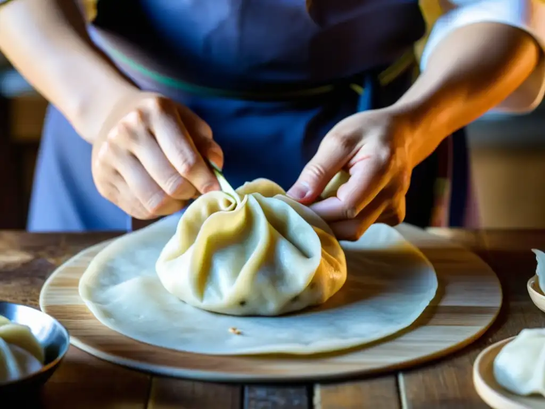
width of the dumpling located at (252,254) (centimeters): 13
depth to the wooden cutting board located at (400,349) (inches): 27
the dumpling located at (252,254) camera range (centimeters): 76
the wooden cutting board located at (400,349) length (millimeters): 283
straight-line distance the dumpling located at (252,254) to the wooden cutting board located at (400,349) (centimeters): 14
